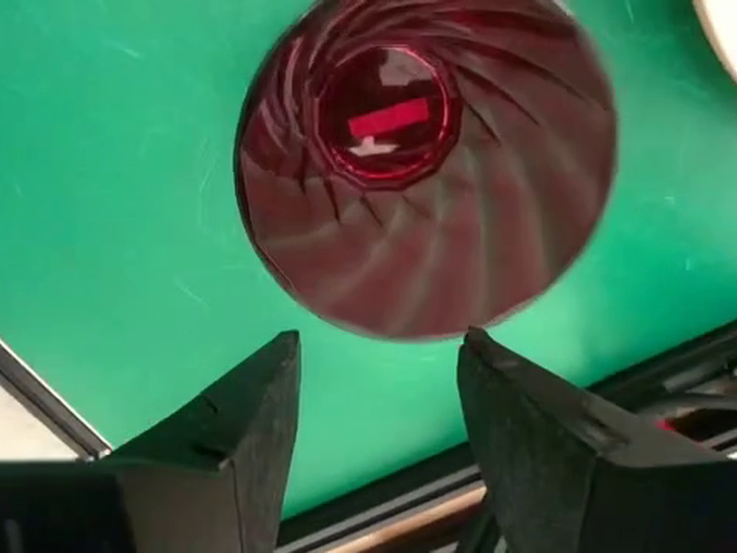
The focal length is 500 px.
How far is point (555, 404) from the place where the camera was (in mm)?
73

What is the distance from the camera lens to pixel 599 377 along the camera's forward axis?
0.943ft

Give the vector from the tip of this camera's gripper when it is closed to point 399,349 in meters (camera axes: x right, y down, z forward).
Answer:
(0.012, 0.022, 0.167)

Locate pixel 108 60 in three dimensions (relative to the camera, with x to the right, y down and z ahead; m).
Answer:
(-0.109, -0.090, 0.202)

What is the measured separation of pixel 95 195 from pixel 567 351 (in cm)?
25.4

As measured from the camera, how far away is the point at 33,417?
279 millimetres

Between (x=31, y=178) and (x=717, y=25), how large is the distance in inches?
11.32

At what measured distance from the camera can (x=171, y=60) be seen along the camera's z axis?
0.204 meters

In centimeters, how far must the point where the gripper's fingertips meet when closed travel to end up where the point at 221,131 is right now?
15.3

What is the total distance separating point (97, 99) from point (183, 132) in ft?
0.125

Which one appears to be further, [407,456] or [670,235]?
[407,456]

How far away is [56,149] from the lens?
0.710ft

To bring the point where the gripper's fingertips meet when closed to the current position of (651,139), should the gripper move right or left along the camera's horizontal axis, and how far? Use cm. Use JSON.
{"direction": "right", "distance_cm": 12.3}

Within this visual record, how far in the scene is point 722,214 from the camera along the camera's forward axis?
0.813 feet

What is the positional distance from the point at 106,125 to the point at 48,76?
2.9 centimetres

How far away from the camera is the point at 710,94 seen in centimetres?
22.3

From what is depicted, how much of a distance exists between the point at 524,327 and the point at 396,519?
140 millimetres

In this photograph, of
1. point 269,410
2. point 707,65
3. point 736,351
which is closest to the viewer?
point 269,410

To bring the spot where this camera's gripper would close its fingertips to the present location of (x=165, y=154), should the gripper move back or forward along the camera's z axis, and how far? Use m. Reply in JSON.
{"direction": "forward", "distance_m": 0.112}

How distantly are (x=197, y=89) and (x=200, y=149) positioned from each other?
0.026 metres

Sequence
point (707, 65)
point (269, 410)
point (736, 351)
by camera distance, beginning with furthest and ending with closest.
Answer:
1. point (736, 351)
2. point (707, 65)
3. point (269, 410)

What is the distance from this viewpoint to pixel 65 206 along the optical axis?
0.228 meters

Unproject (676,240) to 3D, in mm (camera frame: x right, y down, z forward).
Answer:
(151, -18, 253)

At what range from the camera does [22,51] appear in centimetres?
19.8

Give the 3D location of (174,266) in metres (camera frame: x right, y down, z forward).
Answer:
(-0.098, -0.005, 0.246)

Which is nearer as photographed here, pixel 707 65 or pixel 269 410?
pixel 269 410
